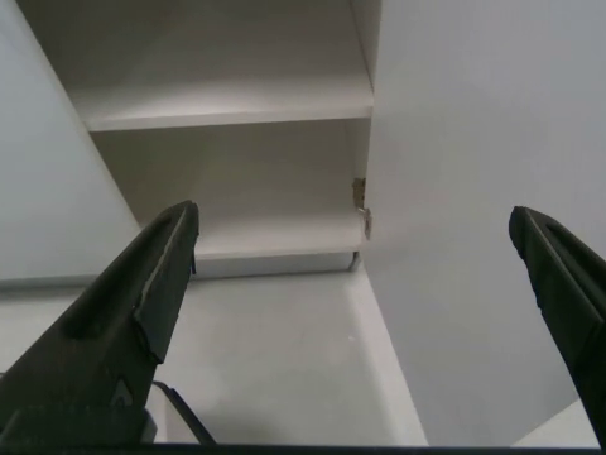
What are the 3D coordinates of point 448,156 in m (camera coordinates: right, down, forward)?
(0.120, -0.059, 0.330)

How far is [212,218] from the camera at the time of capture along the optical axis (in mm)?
776

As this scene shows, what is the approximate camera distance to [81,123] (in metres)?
0.521

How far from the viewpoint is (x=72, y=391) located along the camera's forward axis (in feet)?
0.217

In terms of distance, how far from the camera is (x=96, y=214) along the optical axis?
635 mm

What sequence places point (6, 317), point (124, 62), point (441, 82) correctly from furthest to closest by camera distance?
point (6, 317), point (124, 62), point (441, 82)

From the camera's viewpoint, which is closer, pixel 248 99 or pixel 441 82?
pixel 441 82

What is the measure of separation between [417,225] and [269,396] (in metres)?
0.413

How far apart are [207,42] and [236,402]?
57.5 centimetres

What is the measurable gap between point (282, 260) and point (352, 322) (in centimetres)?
18.0

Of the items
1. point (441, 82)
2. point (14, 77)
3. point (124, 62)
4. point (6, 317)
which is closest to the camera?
point (441, 82)

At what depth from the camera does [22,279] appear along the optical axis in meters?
0.836

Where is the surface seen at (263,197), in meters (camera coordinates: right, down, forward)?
(-0.074, -0.058, 0.797)

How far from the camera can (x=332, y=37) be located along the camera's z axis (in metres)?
0.642

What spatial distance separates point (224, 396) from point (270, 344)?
113 mm

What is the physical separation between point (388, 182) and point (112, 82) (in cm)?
40.3

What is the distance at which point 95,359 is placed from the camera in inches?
2.82

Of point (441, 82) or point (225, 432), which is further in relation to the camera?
point (225, 432)

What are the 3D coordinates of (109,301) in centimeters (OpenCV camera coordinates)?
(-3.9, 1.5, 8.5)

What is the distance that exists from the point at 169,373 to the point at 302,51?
0.570m

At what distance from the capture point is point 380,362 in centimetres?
69.7

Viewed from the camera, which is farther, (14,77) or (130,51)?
(130,51)

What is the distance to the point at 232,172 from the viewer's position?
0.841 metres
